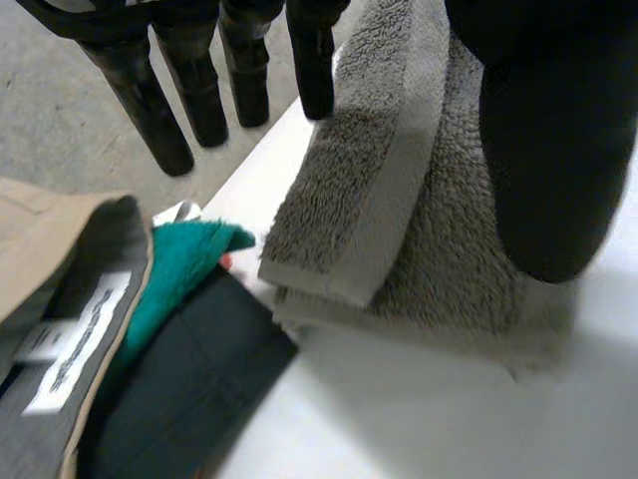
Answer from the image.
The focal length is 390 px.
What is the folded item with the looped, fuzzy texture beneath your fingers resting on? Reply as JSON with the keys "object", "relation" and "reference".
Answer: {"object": "grey towel", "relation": "on", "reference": "white surface"}
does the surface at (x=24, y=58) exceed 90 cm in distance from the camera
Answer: No
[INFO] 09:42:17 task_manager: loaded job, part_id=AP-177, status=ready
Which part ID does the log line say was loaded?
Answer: The log line gives the part ID as AP-177.
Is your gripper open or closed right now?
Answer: It is open.
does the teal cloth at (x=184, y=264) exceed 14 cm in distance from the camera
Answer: Yes
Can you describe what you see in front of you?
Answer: My black fingers reach in from the top of the view over a white surface with a folded grey towel on it. To the left are a fuzzy teal item, a dark flat item and a tan item with a grey inside and a white printed label. A speckled grey floor is visible in the upper left.
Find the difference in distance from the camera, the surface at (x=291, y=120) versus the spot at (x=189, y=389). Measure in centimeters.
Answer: Around 39.8 cm
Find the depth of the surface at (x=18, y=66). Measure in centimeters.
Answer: Around 45.2 cm
